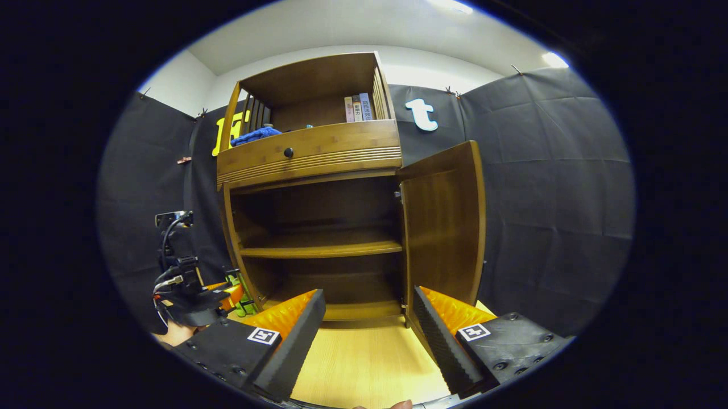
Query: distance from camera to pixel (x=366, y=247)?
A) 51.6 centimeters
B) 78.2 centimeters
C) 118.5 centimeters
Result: A)
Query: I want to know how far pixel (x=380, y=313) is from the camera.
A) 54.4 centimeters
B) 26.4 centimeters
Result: A)
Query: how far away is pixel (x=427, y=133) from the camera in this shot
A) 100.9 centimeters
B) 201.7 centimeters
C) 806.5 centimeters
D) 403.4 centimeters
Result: A)
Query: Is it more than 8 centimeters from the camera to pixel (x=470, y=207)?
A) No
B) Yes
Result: B)
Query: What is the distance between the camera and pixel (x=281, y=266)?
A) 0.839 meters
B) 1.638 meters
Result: A)
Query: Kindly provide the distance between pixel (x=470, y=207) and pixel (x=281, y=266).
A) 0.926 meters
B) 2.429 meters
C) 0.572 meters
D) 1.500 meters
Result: A)
